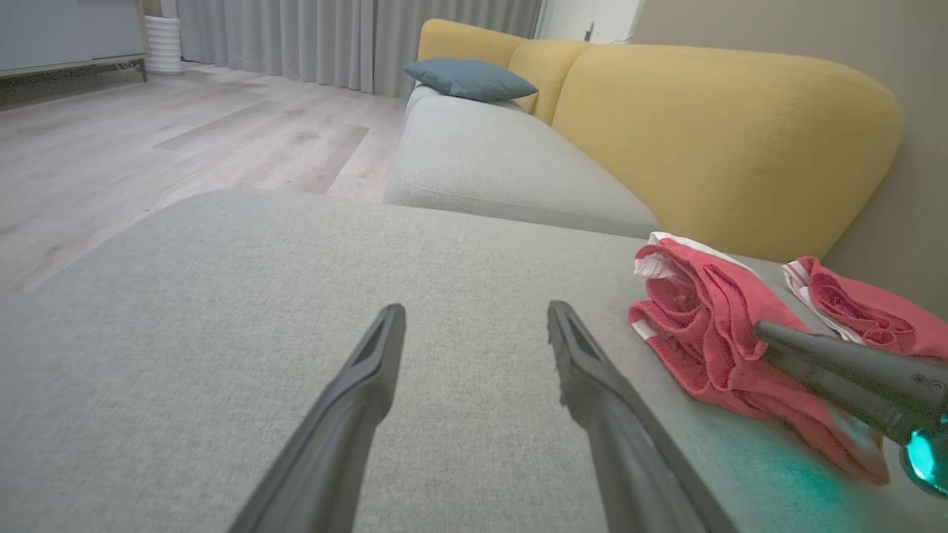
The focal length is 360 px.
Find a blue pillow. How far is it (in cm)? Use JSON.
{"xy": [465, 78], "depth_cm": 155.4}
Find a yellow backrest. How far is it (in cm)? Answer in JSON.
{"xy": [745, 138], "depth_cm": 61.7}
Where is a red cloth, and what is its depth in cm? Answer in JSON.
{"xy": [709, 302], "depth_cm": 24.1}
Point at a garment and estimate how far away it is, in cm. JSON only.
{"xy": [874, 317], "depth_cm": 34.9}
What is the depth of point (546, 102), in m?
1.652
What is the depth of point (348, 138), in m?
1.968
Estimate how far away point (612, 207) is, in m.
0.711
